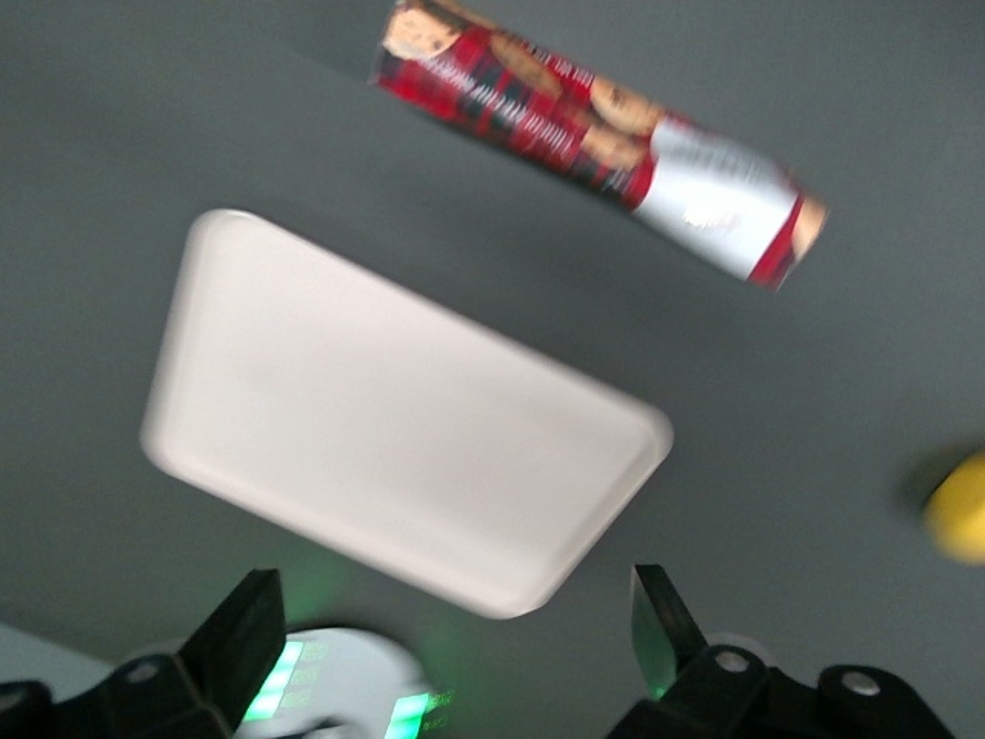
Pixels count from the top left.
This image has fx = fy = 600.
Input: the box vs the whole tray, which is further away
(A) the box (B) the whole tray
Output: B
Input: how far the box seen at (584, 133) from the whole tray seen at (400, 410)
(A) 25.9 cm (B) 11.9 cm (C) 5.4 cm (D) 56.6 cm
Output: A
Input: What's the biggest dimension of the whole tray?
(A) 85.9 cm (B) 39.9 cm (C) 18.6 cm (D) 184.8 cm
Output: B
